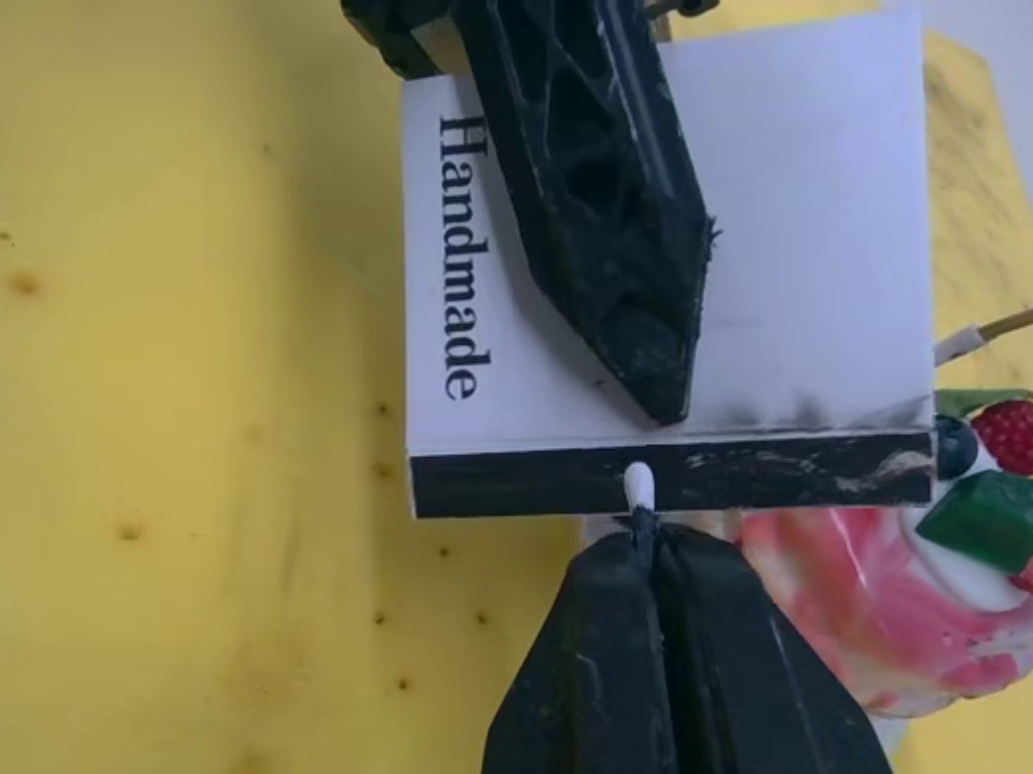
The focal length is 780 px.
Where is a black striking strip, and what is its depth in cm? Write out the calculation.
Pixel: (863, 467)
Endpoints: (414, 488), (933, 467)
Size in the image = √((933 − 414)² + (488 − 467)²) = 519 px
Real size ≈ 7.8 cm
Distance = focal length × real size / size in the image = 780 × 7.8 / 519 = 11.7 cm
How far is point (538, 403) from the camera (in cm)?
12.0
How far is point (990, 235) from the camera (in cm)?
40.9
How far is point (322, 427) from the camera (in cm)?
17.8
